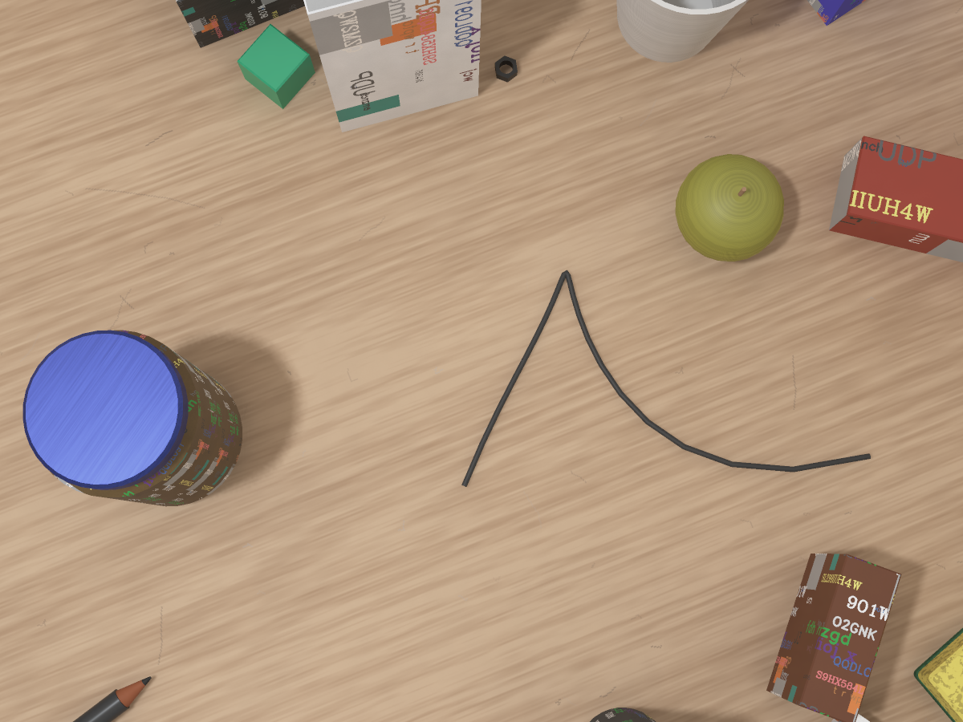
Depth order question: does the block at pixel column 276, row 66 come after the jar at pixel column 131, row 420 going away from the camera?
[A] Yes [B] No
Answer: [A] Yes
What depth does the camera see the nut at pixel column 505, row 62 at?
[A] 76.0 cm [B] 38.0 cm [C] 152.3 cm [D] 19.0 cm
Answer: [A] 76.0 cm
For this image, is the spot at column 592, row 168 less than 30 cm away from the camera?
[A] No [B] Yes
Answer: [A] No
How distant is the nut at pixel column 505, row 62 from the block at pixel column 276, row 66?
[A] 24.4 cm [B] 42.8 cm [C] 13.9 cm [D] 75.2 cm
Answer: [C] 13.9 cm
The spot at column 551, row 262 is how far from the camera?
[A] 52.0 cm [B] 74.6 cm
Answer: [B] 74.6 cm
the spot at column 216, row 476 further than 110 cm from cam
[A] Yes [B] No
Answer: [B] No
